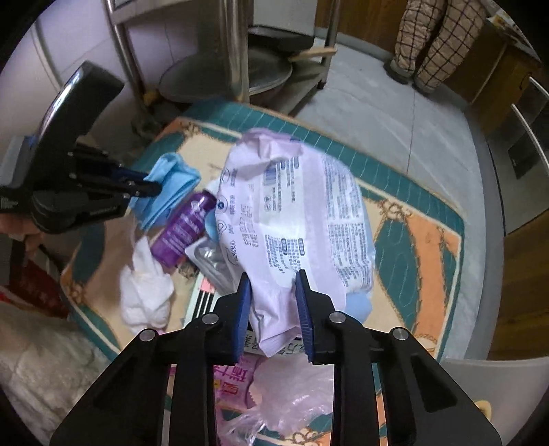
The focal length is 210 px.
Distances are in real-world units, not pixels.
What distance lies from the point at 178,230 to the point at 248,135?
0.11 metres

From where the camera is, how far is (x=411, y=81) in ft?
2.77

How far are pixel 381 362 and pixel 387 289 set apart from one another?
16.8 cm

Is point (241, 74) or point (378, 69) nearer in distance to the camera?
point (241, 74)

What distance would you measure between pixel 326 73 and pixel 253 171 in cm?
74.5

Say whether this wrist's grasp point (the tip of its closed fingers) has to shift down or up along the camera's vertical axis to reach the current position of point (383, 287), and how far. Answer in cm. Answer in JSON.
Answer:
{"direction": "down", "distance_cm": 3.2}

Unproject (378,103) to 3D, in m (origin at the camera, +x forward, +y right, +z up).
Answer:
(0.709, 0.445, 0.527)

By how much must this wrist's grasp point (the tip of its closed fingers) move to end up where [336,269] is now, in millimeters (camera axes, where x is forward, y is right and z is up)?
(18, 44, 5)

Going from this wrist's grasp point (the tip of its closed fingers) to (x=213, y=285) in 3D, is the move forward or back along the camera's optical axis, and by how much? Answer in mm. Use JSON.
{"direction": "forward", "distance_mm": 56}

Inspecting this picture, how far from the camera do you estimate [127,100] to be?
389mm

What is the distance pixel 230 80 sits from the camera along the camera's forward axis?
0.880 ft

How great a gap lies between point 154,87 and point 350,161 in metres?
0.58

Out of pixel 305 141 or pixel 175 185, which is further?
pixel 305 141

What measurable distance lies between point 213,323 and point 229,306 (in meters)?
0.02

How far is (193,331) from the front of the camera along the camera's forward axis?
6.9 centimetres

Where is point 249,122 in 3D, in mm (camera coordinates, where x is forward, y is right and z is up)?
(285, -36, 154)

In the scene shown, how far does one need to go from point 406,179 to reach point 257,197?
233 millimetres

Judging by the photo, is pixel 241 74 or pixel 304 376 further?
pixel 241 74

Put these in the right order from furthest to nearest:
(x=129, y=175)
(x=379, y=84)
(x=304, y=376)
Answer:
(x=379, y=84), (x=129, y=175), (x=304, y=376)

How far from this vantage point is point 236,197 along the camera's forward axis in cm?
16.0

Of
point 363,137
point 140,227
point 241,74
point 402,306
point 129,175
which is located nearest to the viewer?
point 129,175

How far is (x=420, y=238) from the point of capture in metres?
0.23

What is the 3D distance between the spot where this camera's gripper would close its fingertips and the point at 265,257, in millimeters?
22

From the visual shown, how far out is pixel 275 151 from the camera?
167mm

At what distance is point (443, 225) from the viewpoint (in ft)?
0.77

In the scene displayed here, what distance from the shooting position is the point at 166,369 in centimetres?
6.0

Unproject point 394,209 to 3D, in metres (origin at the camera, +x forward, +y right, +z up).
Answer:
(0.244, 0.157, 0.022)
